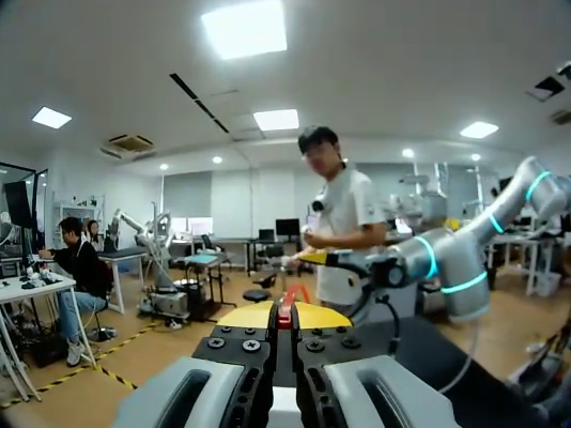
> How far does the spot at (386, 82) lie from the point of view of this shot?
I'd say 209.3 centimeters.
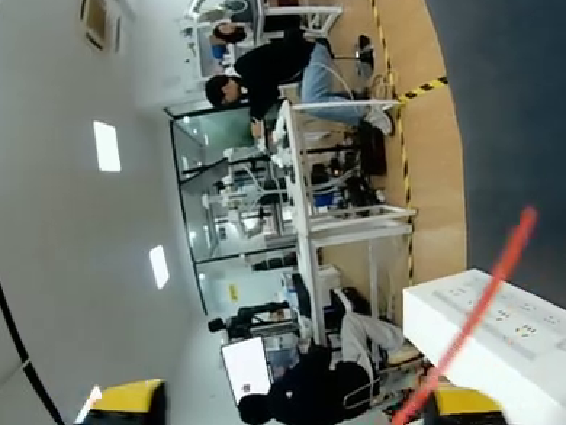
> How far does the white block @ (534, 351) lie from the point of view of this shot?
I'd say 14.6 centimeters.
